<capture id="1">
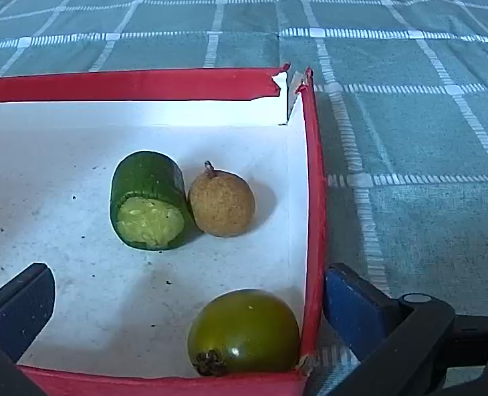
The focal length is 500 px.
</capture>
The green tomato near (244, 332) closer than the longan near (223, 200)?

yep

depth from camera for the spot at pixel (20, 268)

0.204 m

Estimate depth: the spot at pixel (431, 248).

0.213 m

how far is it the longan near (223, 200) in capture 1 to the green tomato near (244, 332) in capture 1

0.073 m

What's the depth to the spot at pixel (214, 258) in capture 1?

0.210 m

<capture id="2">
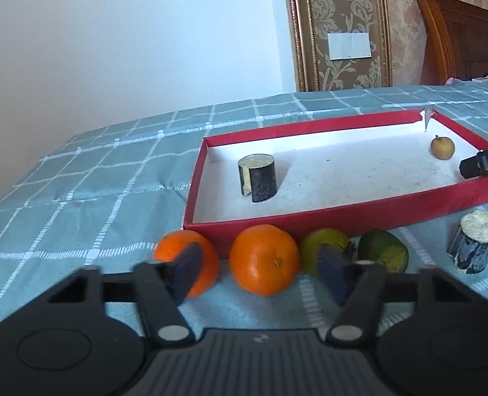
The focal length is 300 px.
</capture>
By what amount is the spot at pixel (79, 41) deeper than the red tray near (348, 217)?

0.473 m

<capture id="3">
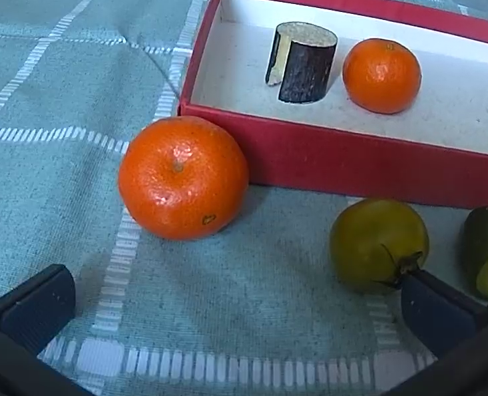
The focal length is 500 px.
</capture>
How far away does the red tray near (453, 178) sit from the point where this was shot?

0.197 m

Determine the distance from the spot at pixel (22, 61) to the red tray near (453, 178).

0.242 m

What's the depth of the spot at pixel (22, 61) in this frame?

0.266 m

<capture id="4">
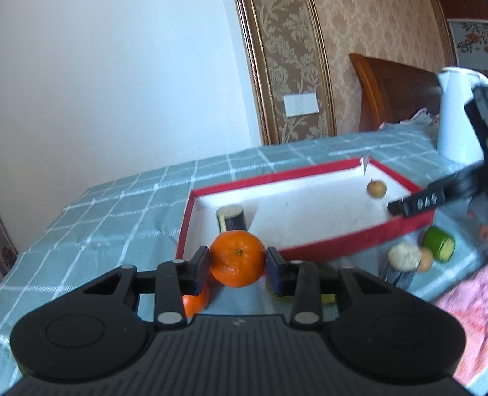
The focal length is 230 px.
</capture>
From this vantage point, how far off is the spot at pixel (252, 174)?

0.492 m

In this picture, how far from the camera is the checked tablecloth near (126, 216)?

0.401 m

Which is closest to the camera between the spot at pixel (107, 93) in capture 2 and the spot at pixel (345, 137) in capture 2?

the spot at pixel (345, 137) in capture 2

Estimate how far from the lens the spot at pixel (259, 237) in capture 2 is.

0.169 m

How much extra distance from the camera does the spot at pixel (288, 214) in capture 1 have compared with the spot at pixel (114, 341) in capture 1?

0.052 m

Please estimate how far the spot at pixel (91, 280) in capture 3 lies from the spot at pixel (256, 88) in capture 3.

0.151 m

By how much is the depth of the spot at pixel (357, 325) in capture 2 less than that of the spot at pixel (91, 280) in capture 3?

0.096 m

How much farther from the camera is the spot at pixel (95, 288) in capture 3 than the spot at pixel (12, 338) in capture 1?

0.060 m

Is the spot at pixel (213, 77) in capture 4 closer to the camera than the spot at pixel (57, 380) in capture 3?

nope

